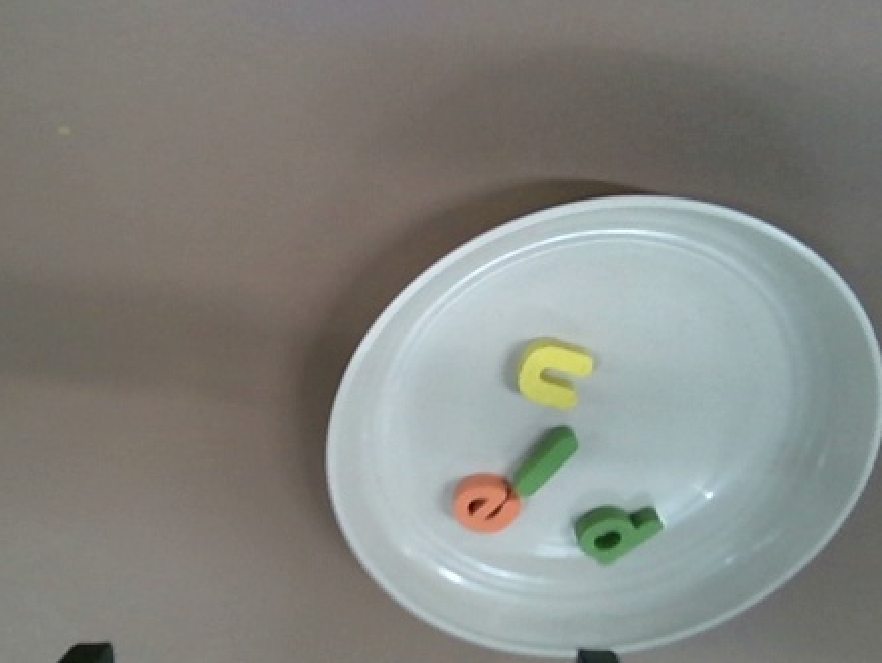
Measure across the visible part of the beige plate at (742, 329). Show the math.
Real size ≈ 19.6 cm
Edges: (343, 531), (869, 321)
Apparent size = √((869 - 343)² + (531 - 321)²) = 566 px
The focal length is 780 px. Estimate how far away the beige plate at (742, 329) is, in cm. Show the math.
Depth = focal length · real size / apparent size = 780 · 19.6 / 566 = 27.0 cm
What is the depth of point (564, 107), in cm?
24.3
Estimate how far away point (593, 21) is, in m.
0.230
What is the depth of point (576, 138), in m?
0.247
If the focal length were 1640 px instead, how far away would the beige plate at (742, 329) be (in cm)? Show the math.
Depth = focal length · real size / apparent size = 1640 · 19.6 / 566 = 56.8 cm
